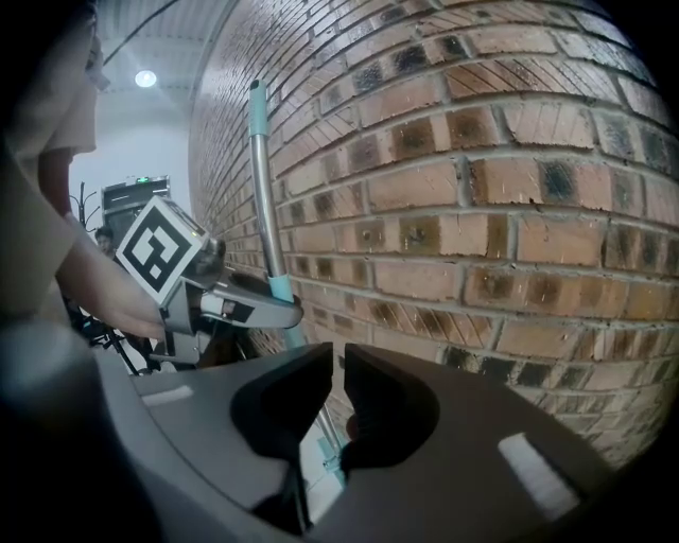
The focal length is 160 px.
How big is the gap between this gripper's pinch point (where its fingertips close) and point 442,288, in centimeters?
15.7

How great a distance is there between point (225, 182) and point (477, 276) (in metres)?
0.96

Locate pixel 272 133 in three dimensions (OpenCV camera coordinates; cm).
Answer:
(-16.9, -33.0, 31.3)

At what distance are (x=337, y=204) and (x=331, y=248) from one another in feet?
0.26

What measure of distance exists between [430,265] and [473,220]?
7.3 cm

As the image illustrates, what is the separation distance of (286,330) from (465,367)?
0.26 meters

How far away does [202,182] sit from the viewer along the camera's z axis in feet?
3.89

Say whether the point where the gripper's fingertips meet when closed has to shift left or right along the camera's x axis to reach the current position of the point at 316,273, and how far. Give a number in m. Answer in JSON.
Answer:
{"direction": "left", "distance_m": 0.042}

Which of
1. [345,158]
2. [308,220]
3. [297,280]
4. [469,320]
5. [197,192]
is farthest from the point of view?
[197,192]

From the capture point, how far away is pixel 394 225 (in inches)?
7.92

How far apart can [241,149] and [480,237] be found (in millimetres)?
706

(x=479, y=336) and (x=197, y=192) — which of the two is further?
(x=197, y=192)

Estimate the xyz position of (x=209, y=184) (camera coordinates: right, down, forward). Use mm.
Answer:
(-969, -606, 916)

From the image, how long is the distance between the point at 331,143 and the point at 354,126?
0.05 m

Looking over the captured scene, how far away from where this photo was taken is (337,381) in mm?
411

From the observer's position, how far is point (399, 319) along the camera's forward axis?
0.764 feet

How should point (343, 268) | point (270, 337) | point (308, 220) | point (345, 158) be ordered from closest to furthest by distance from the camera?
point (345, 158)
point (343, 268)
point (308, 220)
point (270, 337)

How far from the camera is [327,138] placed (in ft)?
0.74

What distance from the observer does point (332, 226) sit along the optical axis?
27.1 cm

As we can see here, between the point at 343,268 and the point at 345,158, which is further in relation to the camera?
the point at 343,268

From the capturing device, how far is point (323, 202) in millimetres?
269

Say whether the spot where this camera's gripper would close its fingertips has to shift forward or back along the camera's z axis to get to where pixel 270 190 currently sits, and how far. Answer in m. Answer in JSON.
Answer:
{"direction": "forward", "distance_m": 0.049}

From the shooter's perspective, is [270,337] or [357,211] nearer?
[357,211]

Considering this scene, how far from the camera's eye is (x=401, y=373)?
0.06 m

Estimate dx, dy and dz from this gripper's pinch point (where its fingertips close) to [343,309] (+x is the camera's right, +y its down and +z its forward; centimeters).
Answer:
(1.3, 3.4, 20.4)

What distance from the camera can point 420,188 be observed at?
6.54 inches

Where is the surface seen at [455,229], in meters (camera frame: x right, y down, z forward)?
(0.129, -0.040, 0.154)
